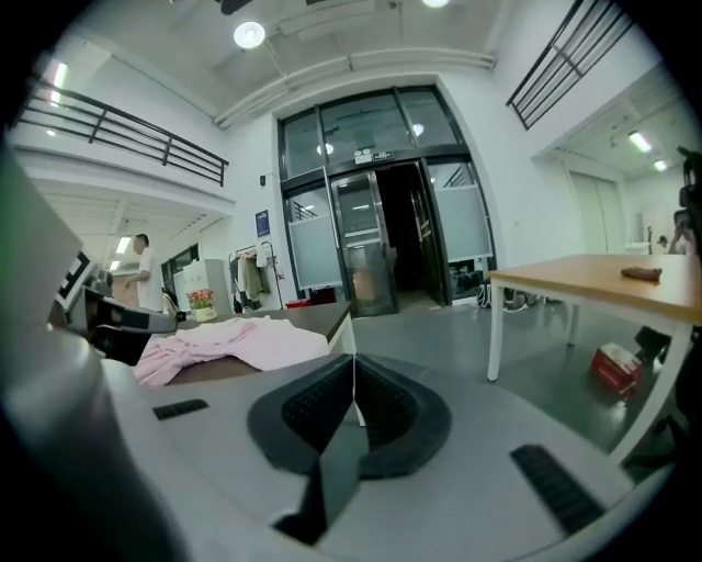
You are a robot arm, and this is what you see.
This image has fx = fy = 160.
Say whether the point at (214, 245) sits closer to the lens than the garment at pixel (236, 343) does. True or false?
False.
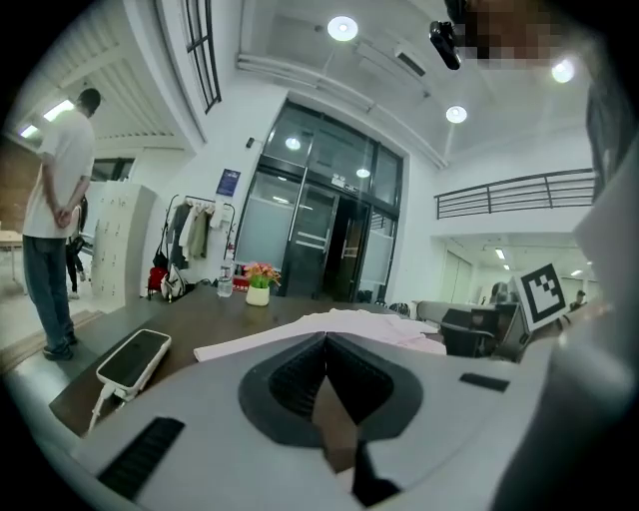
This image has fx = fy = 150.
Say whether the point at (207, 180) sits closer to the lens than the robe at pixel (338, 323) does. True or false?
False.
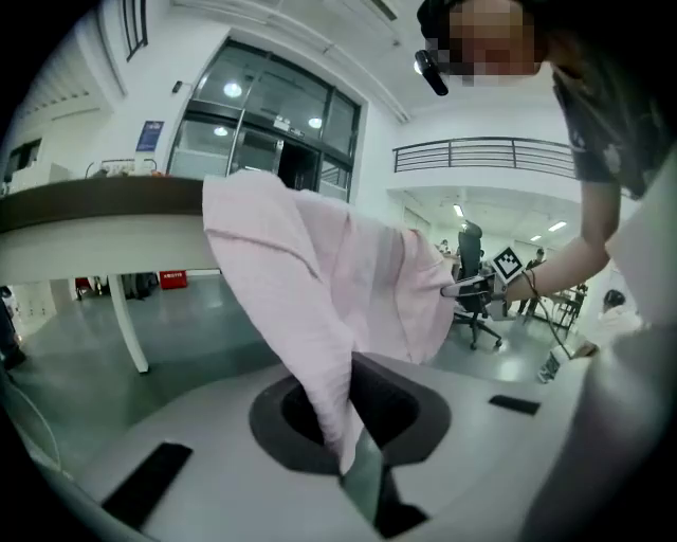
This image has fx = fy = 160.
Say whether the point at (408, 205) sits closer to the lens than the point at (341, 180) does. True or false?
False.
